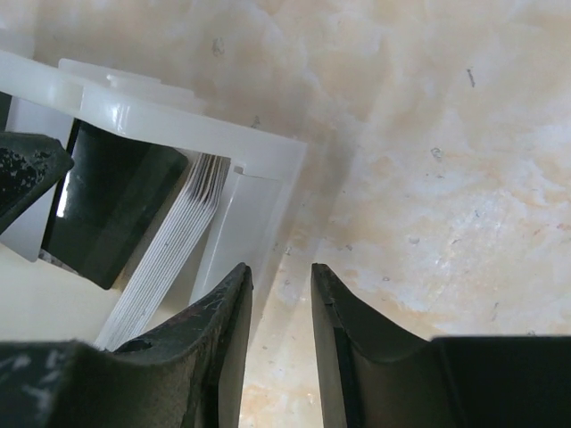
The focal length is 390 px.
Looking at the point at x=556, y=255 and the point at x=466, y=340, what sits nearer the lens is the point at x=466, y=340.
Looking at the point at x=197, y=333 and the point at x=76, y=205, what sits nearer the lens is the point at x=197, y=333.
Looking at the point at x=11, y=267 and the point at x=555, y=98, what sits nearer the lens is the point at x=555, y=98.
The z-distance from the camera to the point at x=246, y=226 is 15 cm.
The distance separating the point at x=76, y=205 and the point at x=556, y=255 is roughly 22 cm.
The distance separating the point at x=555, y=98 and the point at x=466, y=340 is roughly 15 cm.
The segment joining the point at x=11, y=267 and the point at x=246, y=226 has a length of 15 cm.
